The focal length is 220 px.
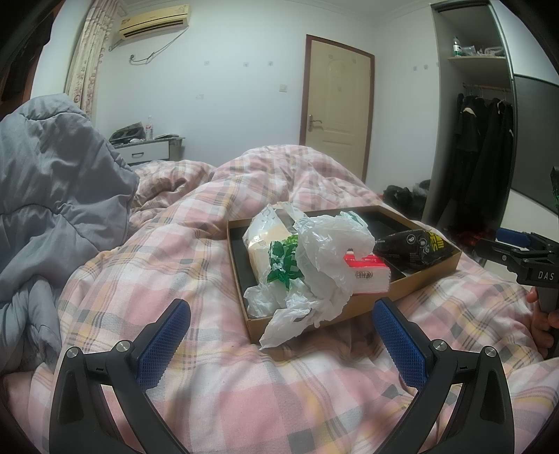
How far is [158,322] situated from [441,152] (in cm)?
144.1

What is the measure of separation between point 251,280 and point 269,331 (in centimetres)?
12.2

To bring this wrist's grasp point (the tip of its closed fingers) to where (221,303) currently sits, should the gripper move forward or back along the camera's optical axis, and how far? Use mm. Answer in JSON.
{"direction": "forward", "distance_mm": 54}

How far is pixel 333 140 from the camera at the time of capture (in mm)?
2231

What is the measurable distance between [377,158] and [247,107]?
1585 millimetres

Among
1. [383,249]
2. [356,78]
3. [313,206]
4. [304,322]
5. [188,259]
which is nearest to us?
[304,322]

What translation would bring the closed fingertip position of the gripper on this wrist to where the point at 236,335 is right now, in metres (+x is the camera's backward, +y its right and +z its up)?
(-0.023, -0.035, -0.043)

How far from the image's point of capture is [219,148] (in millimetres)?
1989

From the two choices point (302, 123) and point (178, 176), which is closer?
point (178, 176)

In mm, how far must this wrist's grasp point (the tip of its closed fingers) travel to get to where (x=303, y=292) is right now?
26

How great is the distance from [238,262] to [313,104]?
2.28 m

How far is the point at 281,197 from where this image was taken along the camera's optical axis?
50.6cm

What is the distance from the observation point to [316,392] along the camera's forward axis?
109 mm

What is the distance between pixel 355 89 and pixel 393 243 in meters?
2.56

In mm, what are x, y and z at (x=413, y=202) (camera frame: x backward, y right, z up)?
(-1268, 917, 232)

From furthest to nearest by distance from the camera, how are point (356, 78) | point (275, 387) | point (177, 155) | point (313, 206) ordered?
point (356, 78), point (177, 155), point (313, 206), point (275, 387)

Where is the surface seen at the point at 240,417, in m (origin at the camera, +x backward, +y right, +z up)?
(-0.085, -0.022, -0.100)

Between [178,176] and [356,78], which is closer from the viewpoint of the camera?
[178,176]

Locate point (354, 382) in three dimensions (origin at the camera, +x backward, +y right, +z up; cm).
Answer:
(-12.2, 5.3, -10.6)

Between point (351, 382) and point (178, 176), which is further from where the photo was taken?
point (178, 176)

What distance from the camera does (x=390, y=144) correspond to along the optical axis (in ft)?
6.62

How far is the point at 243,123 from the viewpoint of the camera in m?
1.94

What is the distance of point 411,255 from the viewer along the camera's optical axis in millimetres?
232

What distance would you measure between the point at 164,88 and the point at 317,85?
1.62 m

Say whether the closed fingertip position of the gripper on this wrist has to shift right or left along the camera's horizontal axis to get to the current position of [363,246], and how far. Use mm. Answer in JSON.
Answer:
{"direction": "right", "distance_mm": 59}

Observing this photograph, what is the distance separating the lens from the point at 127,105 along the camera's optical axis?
147.5cm

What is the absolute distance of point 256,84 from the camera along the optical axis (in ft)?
5.84
